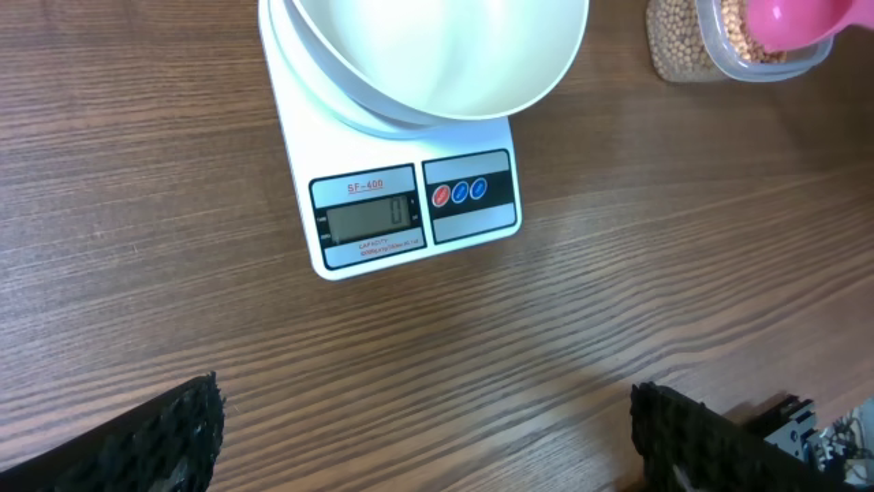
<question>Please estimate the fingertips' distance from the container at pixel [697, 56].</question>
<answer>0.389 metres</answer>
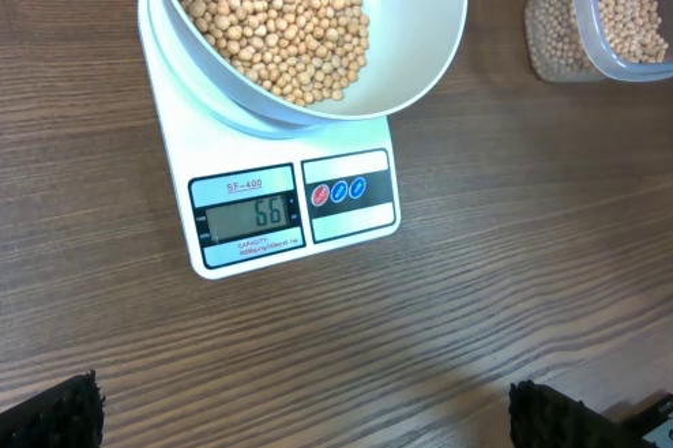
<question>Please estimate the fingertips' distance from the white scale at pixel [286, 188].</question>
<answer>0.201 metres</answer>
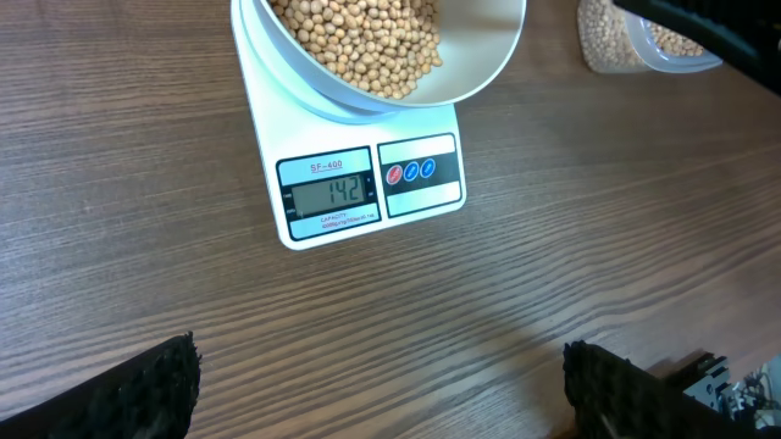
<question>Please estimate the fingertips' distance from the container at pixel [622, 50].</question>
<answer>0.389 metres</answer>
